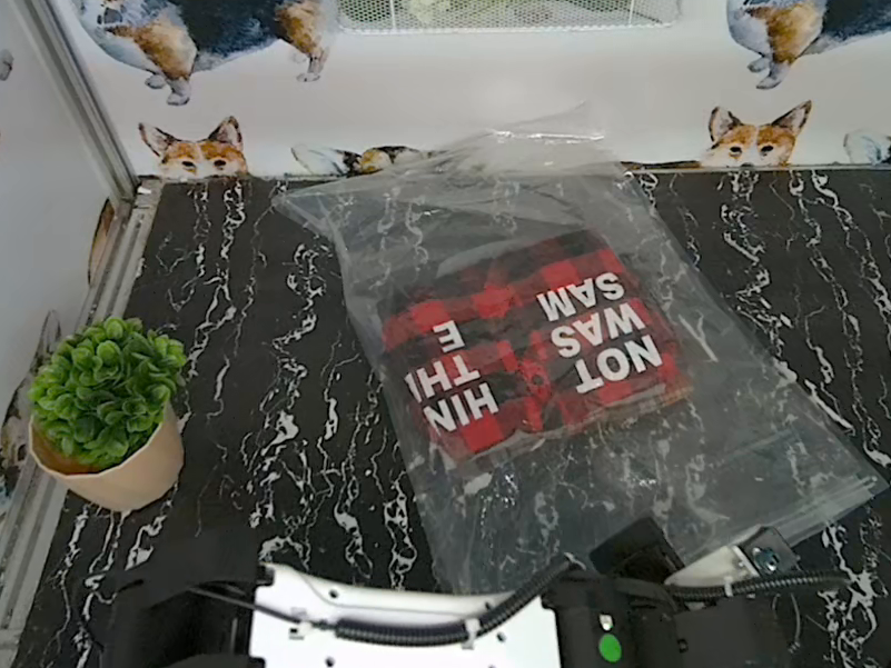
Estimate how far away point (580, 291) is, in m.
0.98
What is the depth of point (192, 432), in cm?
98.5
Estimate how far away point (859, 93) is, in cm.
117.9
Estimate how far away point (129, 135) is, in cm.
120.5
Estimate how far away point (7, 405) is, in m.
0.96
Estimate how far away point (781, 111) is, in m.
1.21
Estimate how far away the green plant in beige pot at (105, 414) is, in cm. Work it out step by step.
Edges: (29, 412), (181, 416)
Actual size ≈ 14.6 cm
Size in pixels = √((181 − 29)² + (416 − 412)²) = 152 px
Focal length ≈ 830 px
Depth = focal length × actual size / size in pixels = 830 × 14.6 / 152 = 79.7 cm
